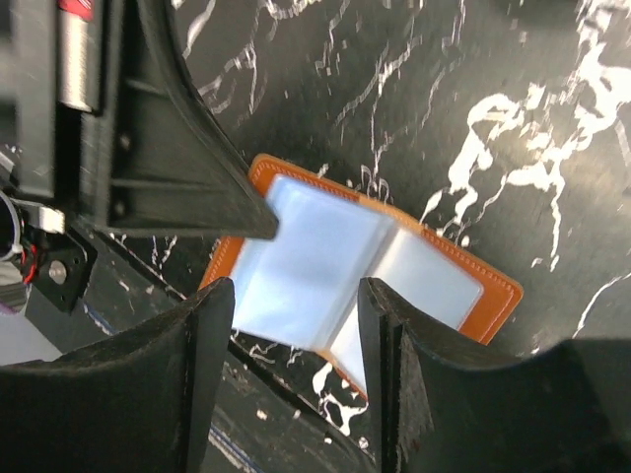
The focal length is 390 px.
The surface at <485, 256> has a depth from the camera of 0.203 m.
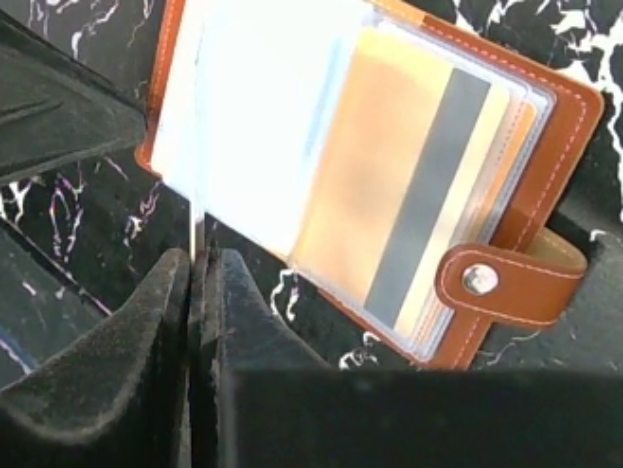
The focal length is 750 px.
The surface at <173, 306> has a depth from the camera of 0.113 m.
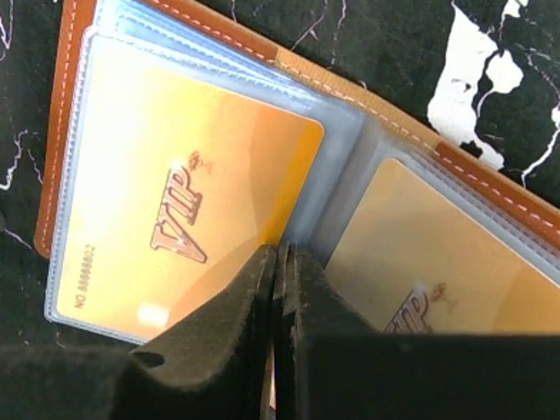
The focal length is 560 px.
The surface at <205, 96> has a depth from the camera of 0.128 m.
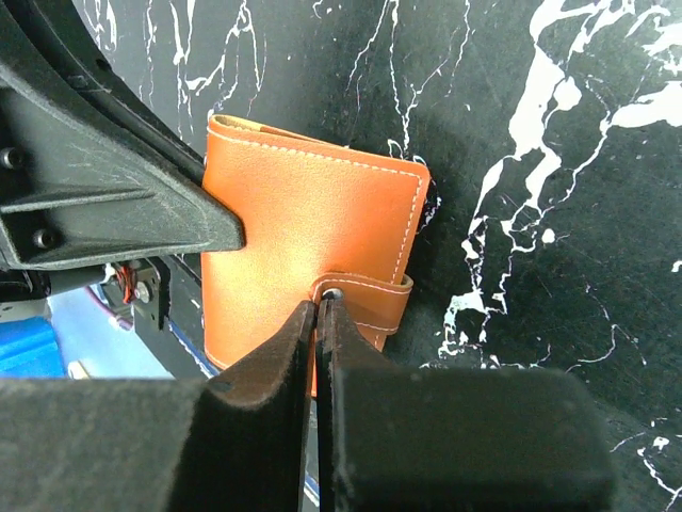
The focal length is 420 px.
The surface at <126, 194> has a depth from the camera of 0.146 m.
